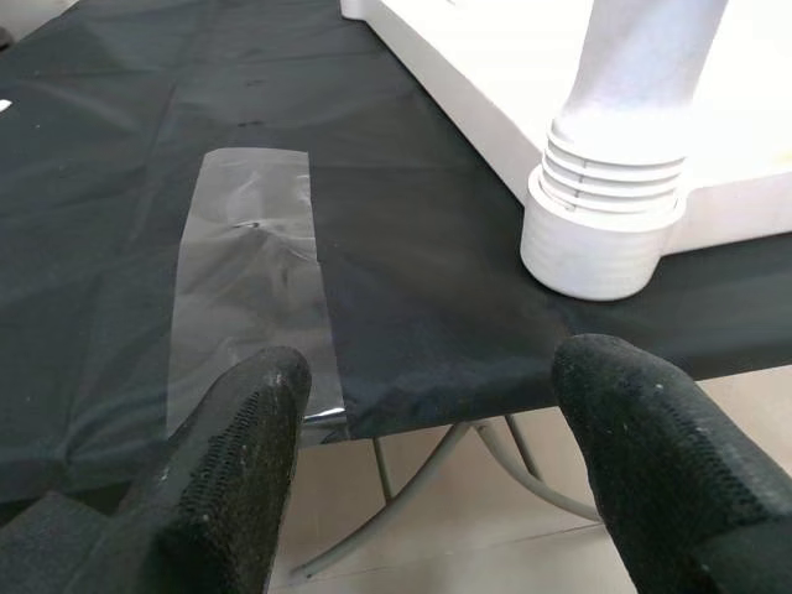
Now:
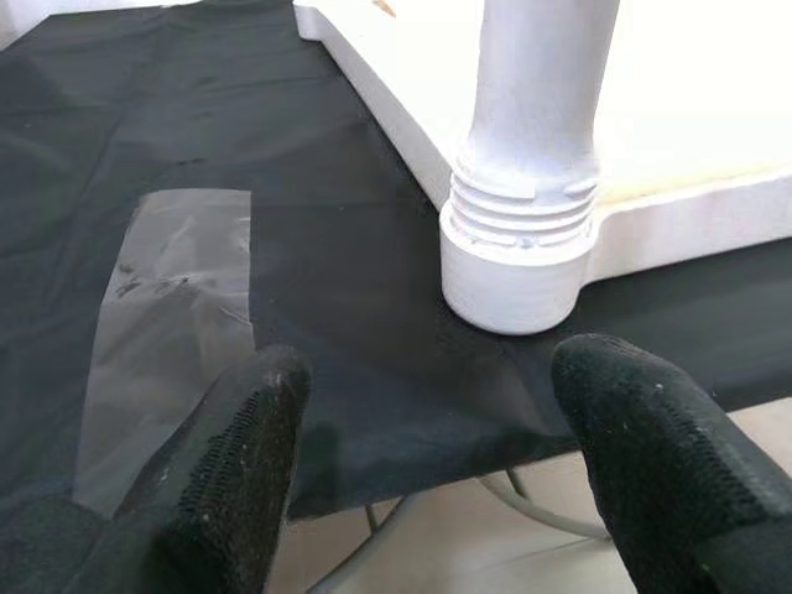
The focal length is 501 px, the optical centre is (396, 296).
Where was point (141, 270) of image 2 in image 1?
[214, 215]
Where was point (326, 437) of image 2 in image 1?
[391, 364]
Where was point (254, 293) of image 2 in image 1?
[319, 240]
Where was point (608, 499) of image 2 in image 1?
on the gripper
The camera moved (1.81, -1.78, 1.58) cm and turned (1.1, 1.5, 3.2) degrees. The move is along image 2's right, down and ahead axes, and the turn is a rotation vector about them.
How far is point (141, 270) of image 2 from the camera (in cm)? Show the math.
Same point in image 1: (214, 215)
Lens distortion: small
Corrected for the turn = (214, 215) rotated by (-1.1, -1.5, -3.2) degrees = (196, 235)
Parallax in x = 196 − 141 = 55 px
Pixels from centre = 196 − 396 = -200 px
Depth = (focal length × move right − pixels from centre × move ahead) ÷ parallax = (501 × 1.81 − (-200) × 1.58) ÷ 55 = (906.81 − (-316)) ÷ 55 = 1222.81 ÷ 55 = 22.2 cm
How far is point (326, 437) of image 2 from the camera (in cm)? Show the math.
Same point in image 1: (391, 364)
Lens distortion: small
Corrected for the turn = (391, 364) rotated by (-1.1, -1.5, -3.2) degrees = (382, 374)
Parallax in y = 374 − 437 = -63 px
Pixels from centre = 374 − 296 = 78 px
Depth = (focal length × move down − pixels from centre × move ahead) ÷ parallax = (501 × (-1.78) − 78 × 1.58) ÷ (-63) = (-891.78 − 123.24) ÷ (-63) = -1015.02 ÷ (-63) = 16.1 cm
